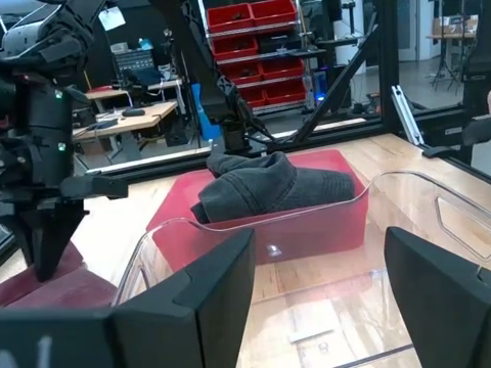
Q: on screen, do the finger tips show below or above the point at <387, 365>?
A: Above
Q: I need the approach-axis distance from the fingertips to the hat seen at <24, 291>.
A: 184mm
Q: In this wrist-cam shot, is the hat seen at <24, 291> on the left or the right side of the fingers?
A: Left
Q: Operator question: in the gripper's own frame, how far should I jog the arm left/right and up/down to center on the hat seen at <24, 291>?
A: 289mm left / 163mm down
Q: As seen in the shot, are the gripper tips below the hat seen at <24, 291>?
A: No
